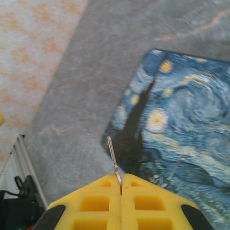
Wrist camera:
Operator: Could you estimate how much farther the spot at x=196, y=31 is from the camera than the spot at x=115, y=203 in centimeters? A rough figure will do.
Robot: Roughly 19 centimeters
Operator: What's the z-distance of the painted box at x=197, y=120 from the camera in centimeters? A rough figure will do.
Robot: Roughly 15 centimeters
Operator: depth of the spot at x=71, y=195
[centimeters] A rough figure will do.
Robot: Roughly 7 centimeters
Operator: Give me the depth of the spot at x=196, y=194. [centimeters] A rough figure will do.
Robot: Roughly 13 centimeters
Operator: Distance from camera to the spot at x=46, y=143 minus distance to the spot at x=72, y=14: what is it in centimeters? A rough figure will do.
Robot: Roughly -12 centimeters
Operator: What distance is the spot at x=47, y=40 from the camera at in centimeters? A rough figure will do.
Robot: Roughly 60 centimeters
